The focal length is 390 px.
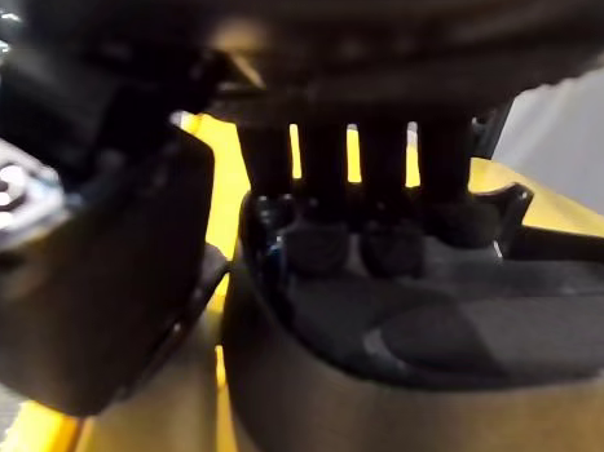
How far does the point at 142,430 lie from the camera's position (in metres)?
0.100

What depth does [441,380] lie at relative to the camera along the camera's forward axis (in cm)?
6.6

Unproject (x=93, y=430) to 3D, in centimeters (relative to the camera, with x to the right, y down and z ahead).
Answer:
(-4.9, 4.8, 9.7)

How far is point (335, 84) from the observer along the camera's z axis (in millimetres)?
60

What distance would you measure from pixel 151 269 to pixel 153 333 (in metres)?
0.018

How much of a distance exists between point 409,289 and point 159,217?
2.09 inches

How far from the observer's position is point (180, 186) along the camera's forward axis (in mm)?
71

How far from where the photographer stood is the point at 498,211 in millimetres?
119

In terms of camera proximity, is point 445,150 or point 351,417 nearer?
point 351,417

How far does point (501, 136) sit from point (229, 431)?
35.48 inches

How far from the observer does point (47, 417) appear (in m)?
0.094

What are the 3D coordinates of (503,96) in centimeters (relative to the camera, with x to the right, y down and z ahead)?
(3.6, -2.3, 6.8)

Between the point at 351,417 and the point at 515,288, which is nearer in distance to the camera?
the point at 351,417

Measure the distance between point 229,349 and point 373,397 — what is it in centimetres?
4.3

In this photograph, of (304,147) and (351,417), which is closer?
(351,417)

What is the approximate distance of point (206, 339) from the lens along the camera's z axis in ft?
0.400

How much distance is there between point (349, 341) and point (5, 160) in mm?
65

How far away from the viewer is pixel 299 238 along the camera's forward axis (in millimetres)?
94

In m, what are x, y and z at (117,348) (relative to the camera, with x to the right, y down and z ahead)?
(-0.034, 0.023, 0.076)

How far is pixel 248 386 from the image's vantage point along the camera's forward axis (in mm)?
88

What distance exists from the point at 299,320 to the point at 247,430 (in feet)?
0.116
